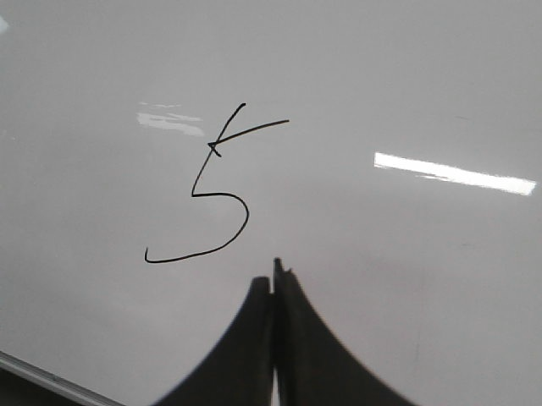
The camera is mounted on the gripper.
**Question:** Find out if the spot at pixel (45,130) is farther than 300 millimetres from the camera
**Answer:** Yep.

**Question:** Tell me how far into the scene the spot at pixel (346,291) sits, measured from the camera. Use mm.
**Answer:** 370 millimetres.

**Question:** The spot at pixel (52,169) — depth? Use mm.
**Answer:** 467 millimetres.

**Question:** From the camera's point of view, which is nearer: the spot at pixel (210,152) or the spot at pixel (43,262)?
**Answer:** The spot at pixel (210,152).

